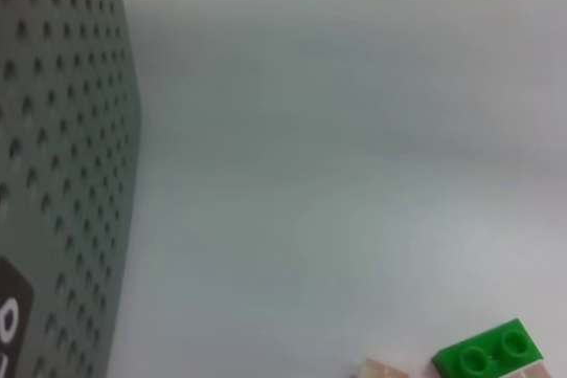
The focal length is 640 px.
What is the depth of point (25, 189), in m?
0.124
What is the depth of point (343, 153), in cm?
25.9
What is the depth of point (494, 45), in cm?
28.6
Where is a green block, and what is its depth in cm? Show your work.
Position in the image: (502, 350)
Endpoints: (440, 376), (529, 338)
Size in the image = sqrt((529 - 440)**2 + (376 - 338)**2) = 97 px
Real size ~ 3.1 cm
Depth = focal length * real size / size in the image = 640 * 3.1 / 97 = 20.5 cm
